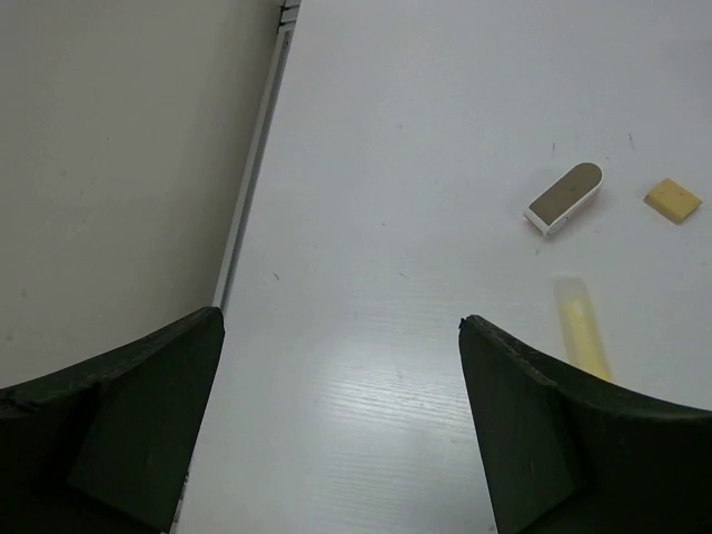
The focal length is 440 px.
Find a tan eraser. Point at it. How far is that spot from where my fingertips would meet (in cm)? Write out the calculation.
Where the fingertips would meet: pixel (338, 320), depth ≈ 14.9 cm
Tan eraser: pixel (669, 197), depth ≈ 34.7 cm
Ahead = object depth − fingertip depth = 34.7 − 14.9 = 19.8 cm
Right of the fingertips ≈ 25.7 cm
Down from the fingertips ≈ -7.6 cm
Straight-line distance = √(ahead² + right² + down²) = √(19.8² + 25.7² + (-7.6)²) = 33.3 cm
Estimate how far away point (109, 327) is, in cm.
36.1
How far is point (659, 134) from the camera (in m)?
0.379
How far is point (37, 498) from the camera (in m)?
0.068
